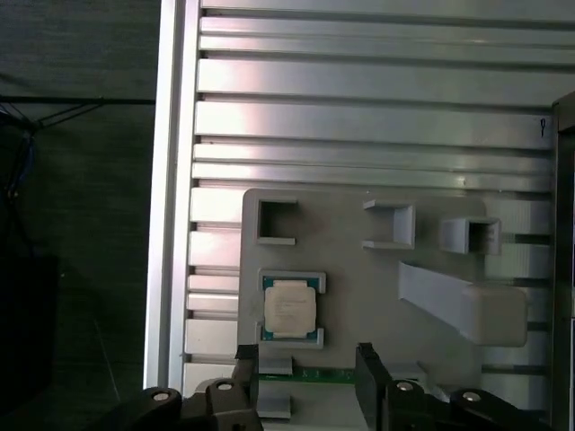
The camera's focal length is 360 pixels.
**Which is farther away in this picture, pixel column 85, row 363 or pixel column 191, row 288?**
pixel column 85, row 363

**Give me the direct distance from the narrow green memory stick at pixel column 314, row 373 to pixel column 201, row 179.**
7.9 in

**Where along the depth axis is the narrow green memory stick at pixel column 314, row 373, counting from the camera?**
12.0 in

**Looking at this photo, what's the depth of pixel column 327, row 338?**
12.4 in

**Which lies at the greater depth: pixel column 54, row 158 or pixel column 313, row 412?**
pixel column 54, row 158

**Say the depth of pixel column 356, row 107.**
12.9 in

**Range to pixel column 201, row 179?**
13.0 in

